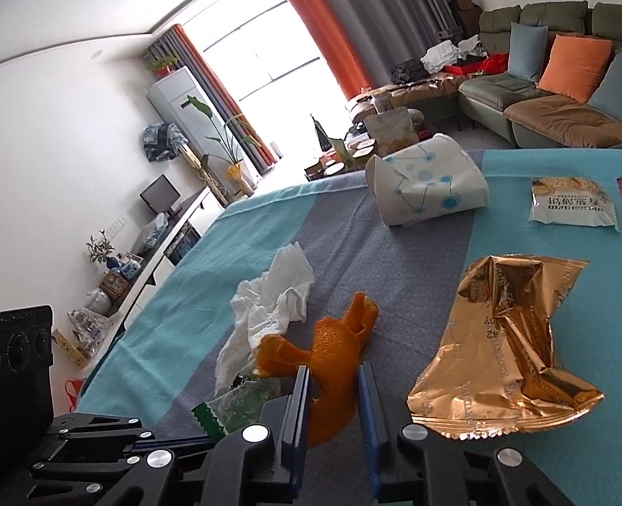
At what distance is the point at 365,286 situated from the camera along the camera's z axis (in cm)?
20.3

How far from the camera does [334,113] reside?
351.9 cm

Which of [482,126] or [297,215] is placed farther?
[482,126]

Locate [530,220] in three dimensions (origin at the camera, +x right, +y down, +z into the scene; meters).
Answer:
(0.140, -0.026, 0.165)

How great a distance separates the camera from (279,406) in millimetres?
89

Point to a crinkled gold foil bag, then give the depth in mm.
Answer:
(507, 347), 106 mm

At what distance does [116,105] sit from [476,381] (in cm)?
350.8

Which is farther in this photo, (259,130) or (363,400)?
(259,130)

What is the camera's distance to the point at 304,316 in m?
0.200

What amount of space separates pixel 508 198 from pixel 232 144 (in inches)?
138.21

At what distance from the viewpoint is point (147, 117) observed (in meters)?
2.884

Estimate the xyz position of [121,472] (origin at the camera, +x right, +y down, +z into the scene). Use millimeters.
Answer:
(-84, 88, 91)

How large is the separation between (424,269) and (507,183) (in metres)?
0.100

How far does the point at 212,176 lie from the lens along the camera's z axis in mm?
3193

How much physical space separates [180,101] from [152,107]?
389 millimetres

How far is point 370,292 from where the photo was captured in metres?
0.196

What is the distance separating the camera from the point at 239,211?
432 millimetres

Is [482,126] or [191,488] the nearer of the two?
[191,488]
